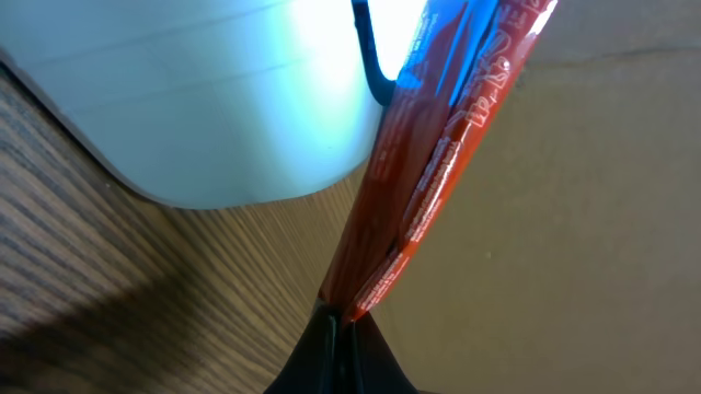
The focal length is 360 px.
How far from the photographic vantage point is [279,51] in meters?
0.062

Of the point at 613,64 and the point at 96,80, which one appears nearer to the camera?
the point at 96,80

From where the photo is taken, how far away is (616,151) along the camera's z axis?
9.43 inches

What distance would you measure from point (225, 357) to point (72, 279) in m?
0.064

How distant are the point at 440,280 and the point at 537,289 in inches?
3.90

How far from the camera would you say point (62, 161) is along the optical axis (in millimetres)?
74

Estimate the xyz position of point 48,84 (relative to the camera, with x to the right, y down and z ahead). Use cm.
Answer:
(-5.6, -2.1, 6.5)

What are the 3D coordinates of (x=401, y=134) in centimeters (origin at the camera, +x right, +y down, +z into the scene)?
(1.2, -1.3, 7.8)

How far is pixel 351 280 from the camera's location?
0.268 feet

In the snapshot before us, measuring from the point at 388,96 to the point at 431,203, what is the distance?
0.029 m

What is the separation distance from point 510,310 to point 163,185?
1.402 feet

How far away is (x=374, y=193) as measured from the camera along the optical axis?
81 millimetres

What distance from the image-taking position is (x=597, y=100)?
218mm

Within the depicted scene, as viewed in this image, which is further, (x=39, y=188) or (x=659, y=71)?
(x=659, y=71)

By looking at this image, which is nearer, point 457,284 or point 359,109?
point 359,109

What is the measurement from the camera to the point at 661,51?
19.2cm

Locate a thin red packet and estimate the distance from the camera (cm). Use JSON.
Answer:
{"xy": [439, 187], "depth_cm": 7.1}

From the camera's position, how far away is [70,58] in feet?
0.202
